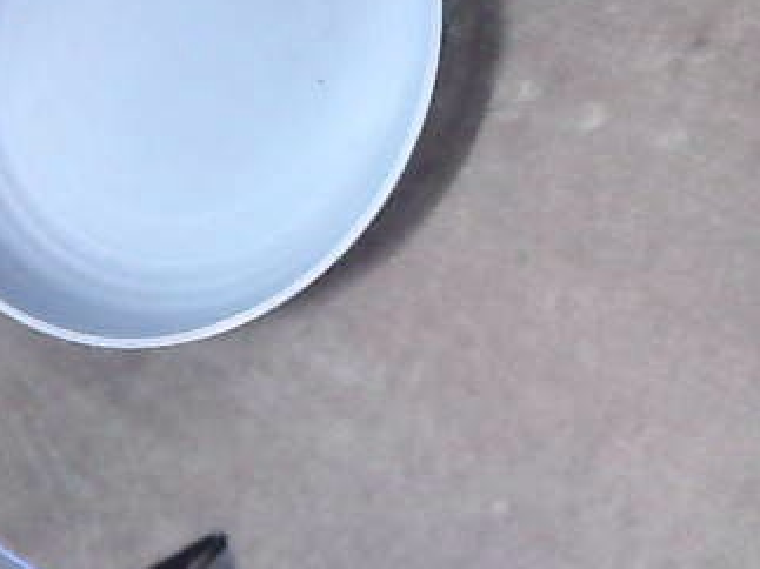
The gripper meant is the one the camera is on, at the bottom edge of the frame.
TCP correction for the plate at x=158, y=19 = 12.8 cm to the left and 4.9 cm up
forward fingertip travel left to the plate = 26.5 cm
